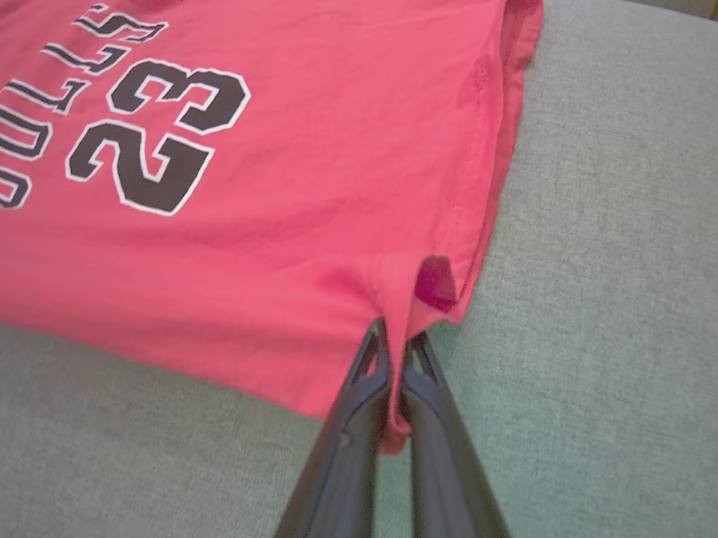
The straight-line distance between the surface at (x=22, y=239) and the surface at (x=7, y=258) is 0.5 in.
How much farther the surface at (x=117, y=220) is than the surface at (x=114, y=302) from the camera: 1.3 in.
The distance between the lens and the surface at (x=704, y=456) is 5.1 in.
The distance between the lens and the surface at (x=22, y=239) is 7.4 in.
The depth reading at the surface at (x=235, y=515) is 5.6 in.
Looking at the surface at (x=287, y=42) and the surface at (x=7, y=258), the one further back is the surface at (x=287, y=42).
